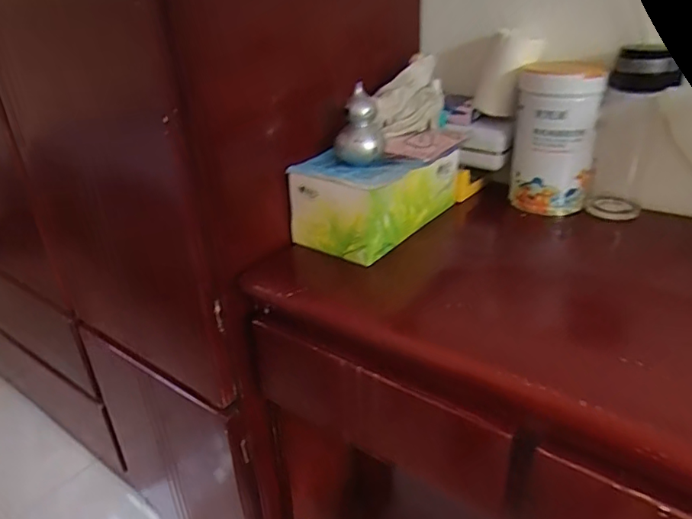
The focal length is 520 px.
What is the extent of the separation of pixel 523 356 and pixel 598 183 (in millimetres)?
287

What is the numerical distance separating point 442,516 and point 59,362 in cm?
87.2

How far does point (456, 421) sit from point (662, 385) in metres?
0.318

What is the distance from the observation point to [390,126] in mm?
748

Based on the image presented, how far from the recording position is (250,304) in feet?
2.040

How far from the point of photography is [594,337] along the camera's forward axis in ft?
2.620

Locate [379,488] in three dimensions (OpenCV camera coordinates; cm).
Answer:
(6.0, 40.8, 92.1)

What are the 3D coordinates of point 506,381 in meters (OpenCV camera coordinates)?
(0.136, 0.103, 0.439)

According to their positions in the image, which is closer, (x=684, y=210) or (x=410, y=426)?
(x=684, y=210)

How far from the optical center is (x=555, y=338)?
0.817 meters

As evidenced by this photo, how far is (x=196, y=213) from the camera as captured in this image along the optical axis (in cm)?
125.0

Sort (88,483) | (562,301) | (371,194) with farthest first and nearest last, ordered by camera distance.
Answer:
1. (88,483)
2. (562,301)
3. (371,194)

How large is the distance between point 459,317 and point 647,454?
1.418 ft

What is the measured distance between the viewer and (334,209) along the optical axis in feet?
2.068

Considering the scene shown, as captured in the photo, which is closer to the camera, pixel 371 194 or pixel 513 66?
pixel 371 194

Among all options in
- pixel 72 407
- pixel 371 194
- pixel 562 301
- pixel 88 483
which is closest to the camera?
pixel 371 194

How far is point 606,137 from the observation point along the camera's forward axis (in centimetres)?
71.0

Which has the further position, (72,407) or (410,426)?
(72,407)

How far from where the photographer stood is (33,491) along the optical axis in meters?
1.391

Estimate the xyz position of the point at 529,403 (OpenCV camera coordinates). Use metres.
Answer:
(0.155, 0.122, 0.438)

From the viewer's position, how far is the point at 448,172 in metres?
0.754

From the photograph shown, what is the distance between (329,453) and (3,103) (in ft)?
2.348

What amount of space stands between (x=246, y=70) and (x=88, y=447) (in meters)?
1.240
